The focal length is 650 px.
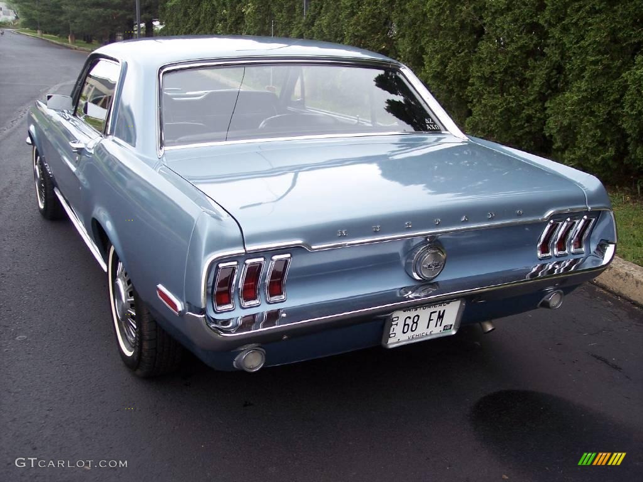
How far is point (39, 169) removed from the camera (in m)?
5.84

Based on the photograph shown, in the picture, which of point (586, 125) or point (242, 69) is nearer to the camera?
point (242, 69)

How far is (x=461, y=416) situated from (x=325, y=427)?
2.13 feet

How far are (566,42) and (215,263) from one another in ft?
18.5

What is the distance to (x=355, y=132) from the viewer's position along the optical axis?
3684mm

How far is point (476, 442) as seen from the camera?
2832 millimetres

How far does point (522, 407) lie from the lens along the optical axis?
312cm

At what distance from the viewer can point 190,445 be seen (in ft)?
9.10

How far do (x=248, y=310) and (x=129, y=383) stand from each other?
3.90 feet

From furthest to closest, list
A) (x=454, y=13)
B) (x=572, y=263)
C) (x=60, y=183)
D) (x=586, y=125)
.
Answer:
(x=454, y=13), (x=586, y=125), (x=60, y=183), (x=572, y=263)

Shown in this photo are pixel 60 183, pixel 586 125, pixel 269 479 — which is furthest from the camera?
pixel 586 125

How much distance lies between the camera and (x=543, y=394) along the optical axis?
3248 millimetres

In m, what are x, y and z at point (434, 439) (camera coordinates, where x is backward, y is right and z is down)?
(-2.85, 0.50, 0.87)

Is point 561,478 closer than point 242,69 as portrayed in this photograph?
Yes

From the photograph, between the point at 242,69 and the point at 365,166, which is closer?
the point at 365,166

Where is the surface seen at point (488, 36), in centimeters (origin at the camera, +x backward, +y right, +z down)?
(-784, 202, -247)

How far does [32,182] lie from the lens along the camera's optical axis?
7.59 metres

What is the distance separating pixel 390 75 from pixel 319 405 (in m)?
2.11

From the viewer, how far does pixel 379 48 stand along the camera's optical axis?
35.8 feet

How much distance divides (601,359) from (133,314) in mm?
2564

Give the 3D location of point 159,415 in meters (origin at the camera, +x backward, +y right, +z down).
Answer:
(-2.98, -0.74, 0.80)

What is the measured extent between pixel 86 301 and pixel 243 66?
184 cm

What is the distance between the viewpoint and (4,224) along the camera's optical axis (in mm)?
5812
